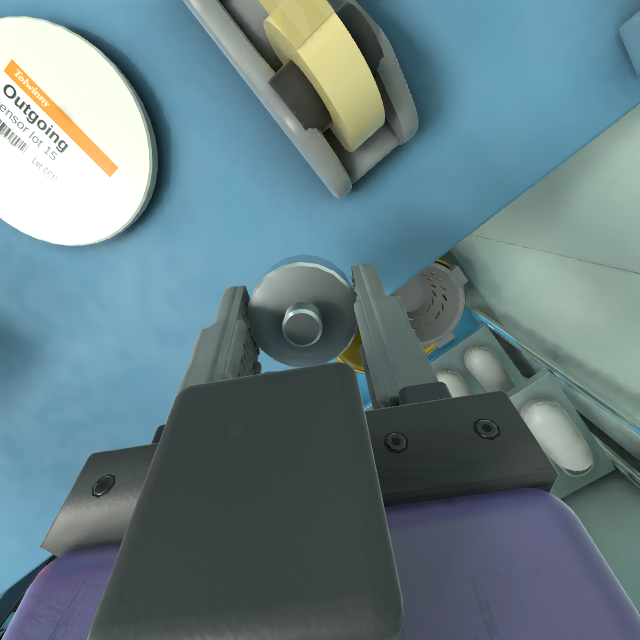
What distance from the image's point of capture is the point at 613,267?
0.399 m

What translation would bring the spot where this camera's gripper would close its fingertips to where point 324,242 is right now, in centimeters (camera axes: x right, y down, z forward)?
(1.1, -4.3, 6.7)

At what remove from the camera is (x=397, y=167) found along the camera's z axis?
0.689ft

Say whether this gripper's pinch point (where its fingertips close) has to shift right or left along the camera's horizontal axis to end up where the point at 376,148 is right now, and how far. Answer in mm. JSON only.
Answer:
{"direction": "right", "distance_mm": 39}

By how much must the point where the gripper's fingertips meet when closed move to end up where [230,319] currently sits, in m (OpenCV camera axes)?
(-0.027, 0.009, -0.028)

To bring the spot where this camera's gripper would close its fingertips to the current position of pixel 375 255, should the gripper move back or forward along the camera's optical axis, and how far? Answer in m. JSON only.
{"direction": "forward", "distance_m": 0.071}

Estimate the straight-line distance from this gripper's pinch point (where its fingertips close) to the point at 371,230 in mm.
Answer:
92

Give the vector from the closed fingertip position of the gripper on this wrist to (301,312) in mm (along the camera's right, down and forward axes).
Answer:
(1, 6, -29)

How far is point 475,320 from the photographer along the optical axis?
45.39 inches

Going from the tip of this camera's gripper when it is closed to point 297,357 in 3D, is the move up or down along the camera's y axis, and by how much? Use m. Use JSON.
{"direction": "down", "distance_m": 0.026}

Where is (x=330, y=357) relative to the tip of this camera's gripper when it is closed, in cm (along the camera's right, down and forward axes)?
(1.2, 2.6, -1.0)

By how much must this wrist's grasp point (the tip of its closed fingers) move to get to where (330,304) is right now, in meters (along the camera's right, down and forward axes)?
(0.012, 0.003, -0.018)

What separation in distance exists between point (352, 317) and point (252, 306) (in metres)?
0.042

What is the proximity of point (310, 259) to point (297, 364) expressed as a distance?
0.153ft

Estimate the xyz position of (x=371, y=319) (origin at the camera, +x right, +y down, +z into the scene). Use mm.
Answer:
(18, 0, 115)

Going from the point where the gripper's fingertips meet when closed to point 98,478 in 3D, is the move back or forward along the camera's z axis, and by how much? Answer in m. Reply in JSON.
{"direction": "back", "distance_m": 0.087}

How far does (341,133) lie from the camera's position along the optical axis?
0.543 ft

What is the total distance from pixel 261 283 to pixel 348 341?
0.146ft

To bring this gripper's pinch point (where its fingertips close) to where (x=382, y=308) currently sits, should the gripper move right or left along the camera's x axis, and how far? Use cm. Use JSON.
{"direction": "right", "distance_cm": 3.0}

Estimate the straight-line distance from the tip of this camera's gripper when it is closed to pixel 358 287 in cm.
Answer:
3.4
